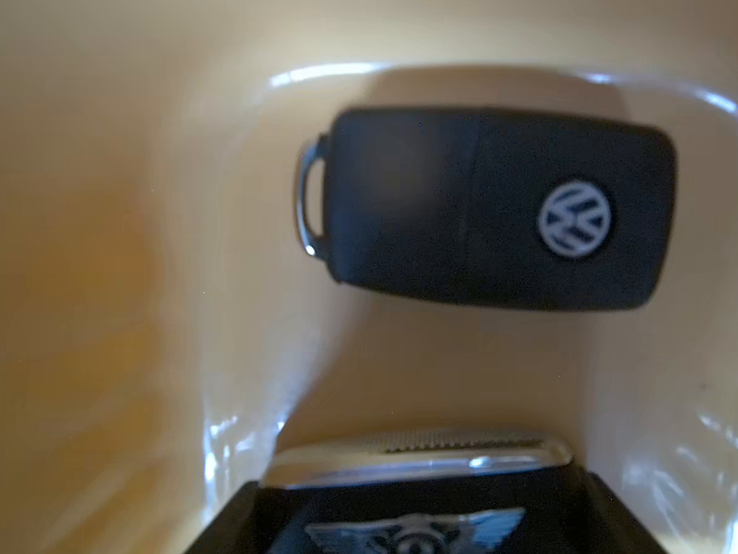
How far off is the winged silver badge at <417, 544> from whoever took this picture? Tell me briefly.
7.7 cm, roughly.
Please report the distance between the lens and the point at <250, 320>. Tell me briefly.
The depth is 9.9 cm.
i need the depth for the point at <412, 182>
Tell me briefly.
The camera is 7.1 cm from the point at <412, 182>.
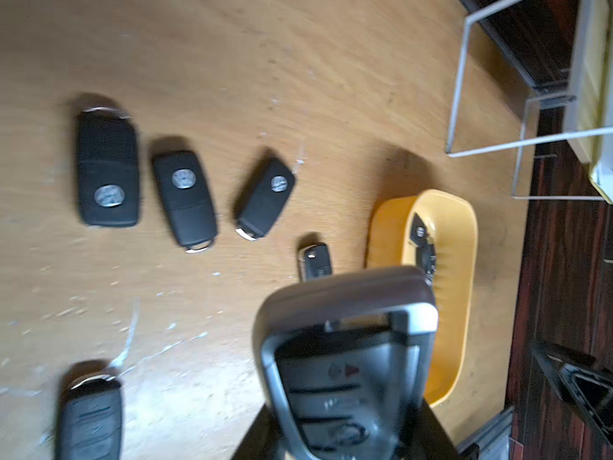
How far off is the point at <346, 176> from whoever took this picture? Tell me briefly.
33.8 cm, roughly.
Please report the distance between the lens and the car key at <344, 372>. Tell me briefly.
The depth is 7.0 cm.
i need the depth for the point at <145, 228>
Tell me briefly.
The camera is 22.9 cm from the point at <145, 228>.
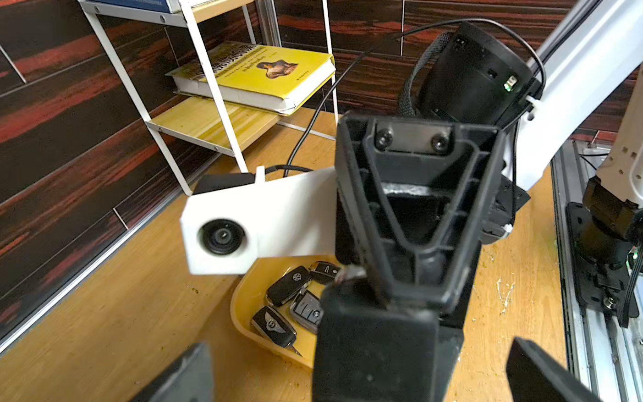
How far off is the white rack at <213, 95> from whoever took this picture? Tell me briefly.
39.9 cm, roughly.
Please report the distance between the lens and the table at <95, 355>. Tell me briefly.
The depth is 46.2 cm.
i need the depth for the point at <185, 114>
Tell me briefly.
The camera is 54.5 cm from the point at <185, 114>.
